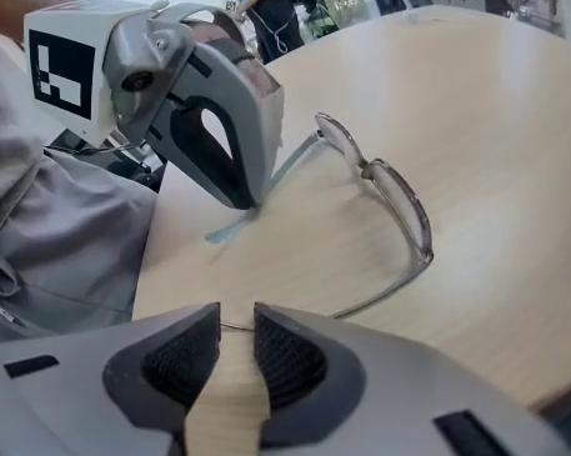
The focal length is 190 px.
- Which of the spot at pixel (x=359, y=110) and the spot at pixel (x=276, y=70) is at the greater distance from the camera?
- The spot at pixel (x=276, y=70).
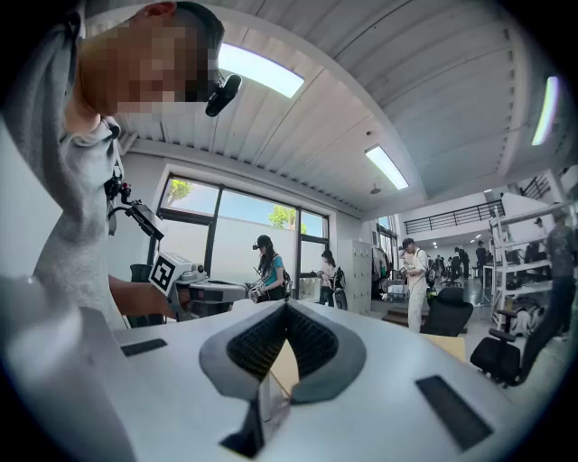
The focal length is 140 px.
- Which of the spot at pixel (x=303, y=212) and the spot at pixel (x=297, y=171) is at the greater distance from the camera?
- The spot at pixel (x=303, y=212).
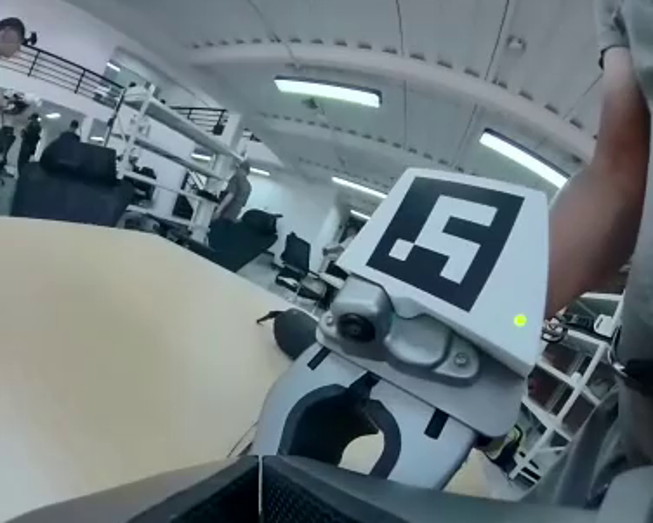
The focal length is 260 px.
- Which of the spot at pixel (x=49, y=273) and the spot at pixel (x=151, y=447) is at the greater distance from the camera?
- The spot at pixel (x=49, y=273).
